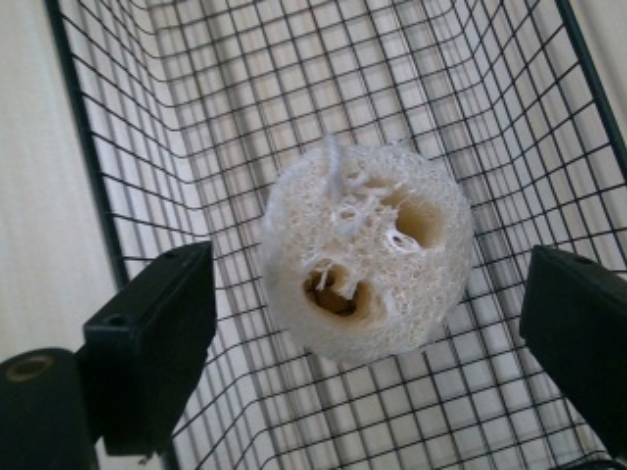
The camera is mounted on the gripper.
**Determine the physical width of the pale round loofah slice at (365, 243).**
Maybe 56 mm.

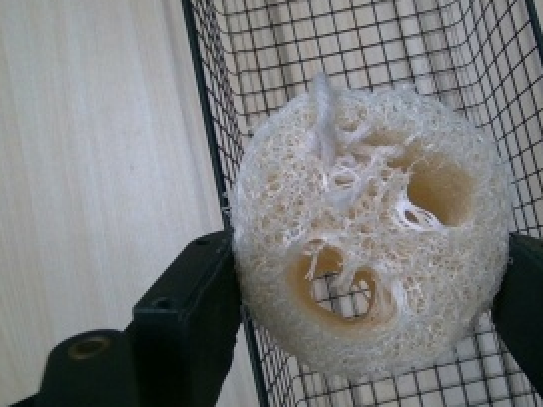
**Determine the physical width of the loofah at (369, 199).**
Maybe 55 mm.

